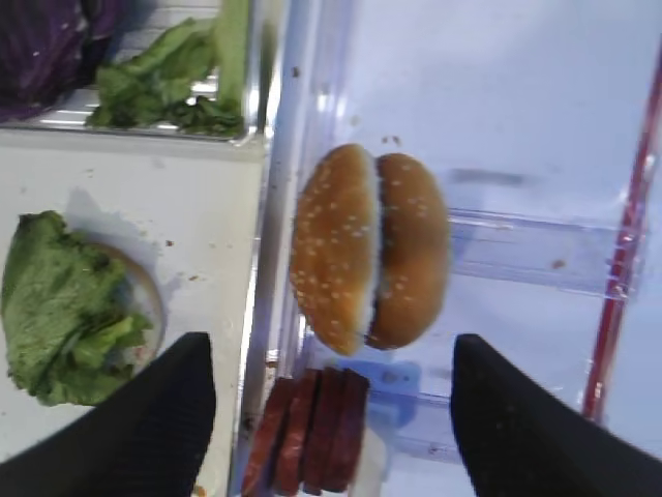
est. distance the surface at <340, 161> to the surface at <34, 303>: 18.2 centimeters
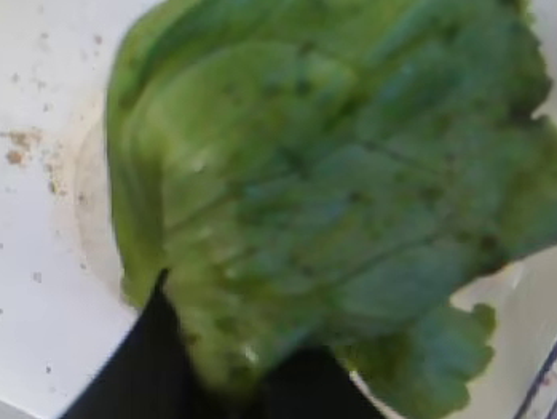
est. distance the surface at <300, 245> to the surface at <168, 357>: 2.0 centimeters
